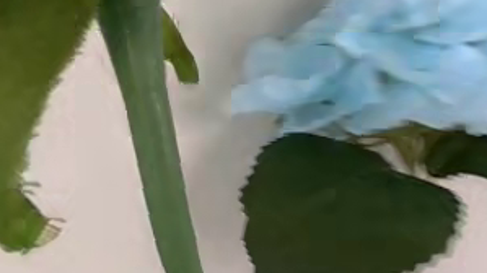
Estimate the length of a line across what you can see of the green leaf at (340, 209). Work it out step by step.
True span ≈ 8.9 cm
Opposite edges: (245, 209), (460, 209)
Span in pixels = 460 − 245 = 215 px
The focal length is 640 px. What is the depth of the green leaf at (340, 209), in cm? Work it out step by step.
Depth = focal length × true span ÷ span in pixels = 640 × 8.9 ÷ 215 = 26.5 cm
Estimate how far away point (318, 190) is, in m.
0.271
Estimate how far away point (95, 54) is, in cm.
29.5
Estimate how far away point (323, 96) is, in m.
0.263
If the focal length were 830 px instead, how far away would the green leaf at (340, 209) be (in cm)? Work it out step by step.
Depth = focal length × true span ÷ span in pixels = 830 × 8.9 ÷ 215 = 34.4 cm
